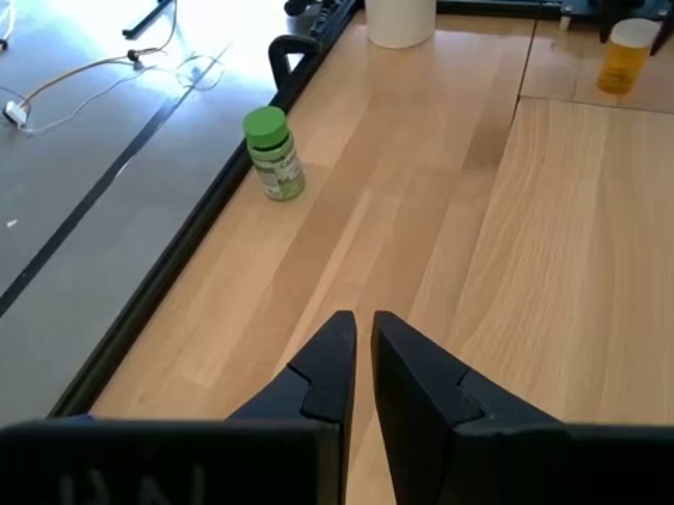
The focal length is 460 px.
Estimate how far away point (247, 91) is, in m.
2.099
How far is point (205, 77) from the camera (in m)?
2.224
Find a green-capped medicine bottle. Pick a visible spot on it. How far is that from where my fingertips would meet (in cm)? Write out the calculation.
Where the fingertips would meet: at (365, 336), depth ≈ 11.0 cm
Green-capped medicine bottle: at (267, 133), depth ≈ 44.5 cm
Forward = object depth − fingertip depth = 44.5 − 11.0 = 33.5 cm
Right of the fingertips ≈ -6.5 cm
Down from the fingertips ≈ -13.9 cm
Straight-line distance = √(forward² + right² + down²) = √(33.5² + (-6.5)² + (-13.9)²) = 36.8 cm
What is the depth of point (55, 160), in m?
2.020
